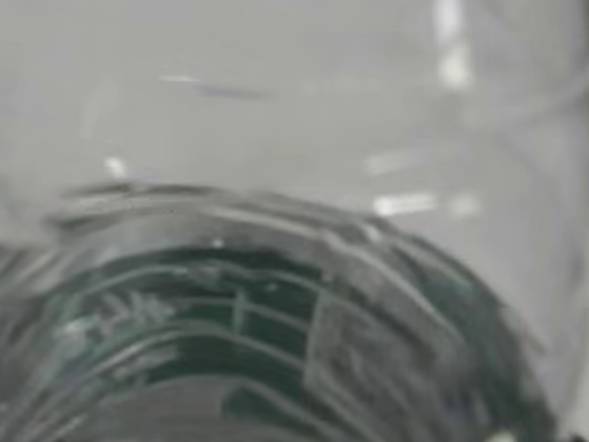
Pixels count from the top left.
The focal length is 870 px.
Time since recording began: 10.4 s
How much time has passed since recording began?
10.4 s

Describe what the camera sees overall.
The view is a blurry close-up of something clear and shiny, with bright reflections on it. Curved, dark green bands with pale lines and markings arc across the lower part, and the upper part is mostly plain grey.

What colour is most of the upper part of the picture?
Light grey

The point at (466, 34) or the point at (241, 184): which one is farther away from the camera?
point at (466, 34)

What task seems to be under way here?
The camera seems to be very close to a clear, shiny object, but the exact task can't be made out.

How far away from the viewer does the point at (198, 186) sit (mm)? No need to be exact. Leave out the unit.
279

